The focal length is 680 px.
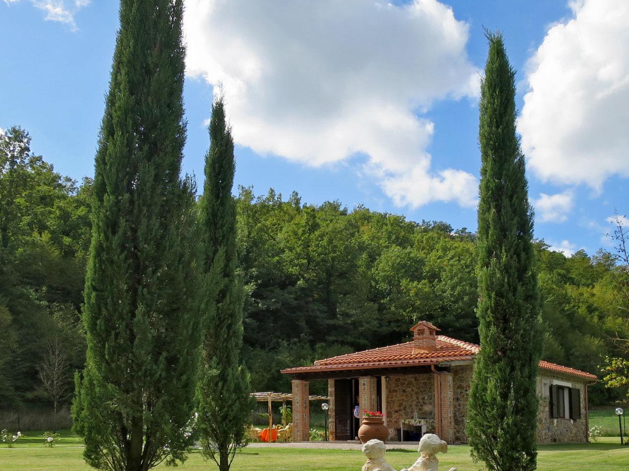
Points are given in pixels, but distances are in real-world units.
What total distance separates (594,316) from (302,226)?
23.0 m

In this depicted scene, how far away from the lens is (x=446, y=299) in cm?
4005

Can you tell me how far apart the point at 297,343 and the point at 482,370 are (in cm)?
3161

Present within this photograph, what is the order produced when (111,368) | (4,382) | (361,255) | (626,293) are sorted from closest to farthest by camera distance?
(111,368), (626,293), (4,382), (361,255)

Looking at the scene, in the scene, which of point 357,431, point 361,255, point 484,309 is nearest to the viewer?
point 484,309

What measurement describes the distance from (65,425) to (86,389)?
98.9ft

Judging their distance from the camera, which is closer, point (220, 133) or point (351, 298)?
point (220, 133)

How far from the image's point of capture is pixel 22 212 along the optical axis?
4484cm

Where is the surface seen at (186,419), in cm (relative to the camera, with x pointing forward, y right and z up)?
(609, -113, -163)

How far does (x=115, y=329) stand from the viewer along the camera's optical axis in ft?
19.3

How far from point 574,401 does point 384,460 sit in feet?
68.6

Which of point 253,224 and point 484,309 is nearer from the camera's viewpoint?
point 484,309

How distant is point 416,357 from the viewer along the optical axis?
69.1 feet

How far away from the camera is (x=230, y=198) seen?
9824 millimetres

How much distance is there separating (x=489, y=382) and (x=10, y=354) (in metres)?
33.4

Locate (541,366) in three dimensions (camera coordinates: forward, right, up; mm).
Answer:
(20025, 6930, -4004)

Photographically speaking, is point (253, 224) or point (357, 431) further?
point (253, 224)

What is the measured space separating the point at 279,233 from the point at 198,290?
39.9 meters

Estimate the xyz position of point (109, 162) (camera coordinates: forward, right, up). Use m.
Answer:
(6.10, -1.76, 0.63)

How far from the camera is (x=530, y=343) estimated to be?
716cm

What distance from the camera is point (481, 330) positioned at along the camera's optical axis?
24.5ft

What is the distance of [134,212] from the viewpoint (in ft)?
19.8

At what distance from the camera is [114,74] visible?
643 cm
